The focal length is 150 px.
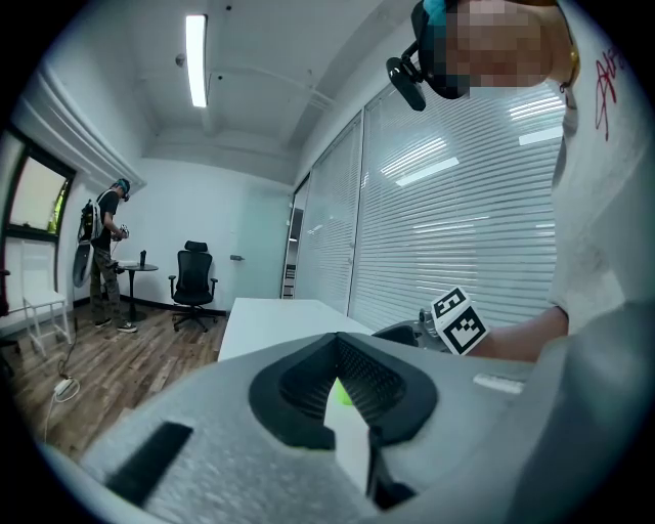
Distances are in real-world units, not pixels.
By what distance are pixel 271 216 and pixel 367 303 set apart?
256.0 cm

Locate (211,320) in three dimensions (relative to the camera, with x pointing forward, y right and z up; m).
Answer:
(2.011, -1.987, -0.995)

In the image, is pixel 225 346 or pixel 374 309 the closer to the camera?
pixel 225 346

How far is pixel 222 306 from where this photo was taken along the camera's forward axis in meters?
2.262

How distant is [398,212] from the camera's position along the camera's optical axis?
2.304 ft

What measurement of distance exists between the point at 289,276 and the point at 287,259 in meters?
0.332

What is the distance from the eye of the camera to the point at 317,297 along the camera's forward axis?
1.302 metres

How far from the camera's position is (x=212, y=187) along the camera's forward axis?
2173 millimetres

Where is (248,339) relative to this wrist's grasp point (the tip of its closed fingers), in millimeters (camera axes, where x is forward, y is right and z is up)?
(358, -311, -229)

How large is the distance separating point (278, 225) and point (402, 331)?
286.9cm

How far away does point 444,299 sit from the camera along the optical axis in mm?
224

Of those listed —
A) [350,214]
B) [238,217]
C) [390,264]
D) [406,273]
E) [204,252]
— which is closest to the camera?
[406,273]

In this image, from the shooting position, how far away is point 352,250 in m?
0.956

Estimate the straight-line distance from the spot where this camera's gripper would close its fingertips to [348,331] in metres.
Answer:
0.625

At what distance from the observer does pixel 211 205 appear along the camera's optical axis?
218.1 cm

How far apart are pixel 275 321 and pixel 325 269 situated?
63.7 centimetres

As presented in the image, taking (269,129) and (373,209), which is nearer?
(373,209)

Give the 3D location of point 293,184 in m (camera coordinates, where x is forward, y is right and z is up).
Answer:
(2.912, -0.837, 1.529)

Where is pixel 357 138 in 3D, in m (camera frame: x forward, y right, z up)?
(1.074, 0.192, 0.998)

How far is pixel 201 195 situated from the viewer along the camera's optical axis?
2.082m

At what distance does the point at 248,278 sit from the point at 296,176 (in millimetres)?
2217

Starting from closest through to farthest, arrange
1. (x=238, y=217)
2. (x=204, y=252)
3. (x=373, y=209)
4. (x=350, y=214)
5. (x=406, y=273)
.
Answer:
(x=406, y=273), (x=373, y=209), (x=350, y=214), (x=204, y=252), (x=238, y=217)

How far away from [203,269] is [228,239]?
657 mm

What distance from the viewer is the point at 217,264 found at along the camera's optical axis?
2.246 meters

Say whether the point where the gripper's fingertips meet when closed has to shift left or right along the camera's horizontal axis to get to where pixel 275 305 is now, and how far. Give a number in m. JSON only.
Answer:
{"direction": "left", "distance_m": 0.386}

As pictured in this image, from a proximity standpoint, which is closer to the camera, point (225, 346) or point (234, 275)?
point (225, 346)

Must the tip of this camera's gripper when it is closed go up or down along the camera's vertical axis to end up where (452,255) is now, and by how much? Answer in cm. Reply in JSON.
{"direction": "up", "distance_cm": 6.8}
